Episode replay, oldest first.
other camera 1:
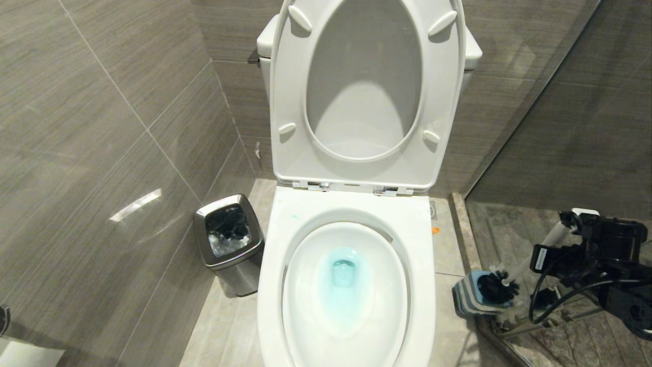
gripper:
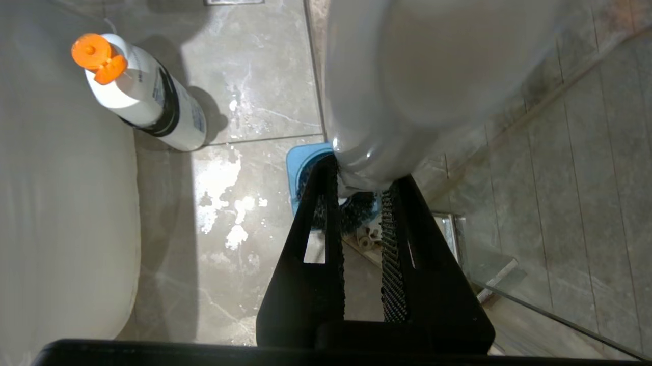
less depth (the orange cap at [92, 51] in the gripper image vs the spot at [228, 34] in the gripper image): The orange cap at [92, 51] in the gripper image.
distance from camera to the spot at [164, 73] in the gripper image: 37 cm.
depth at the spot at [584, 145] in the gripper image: 61 cm.
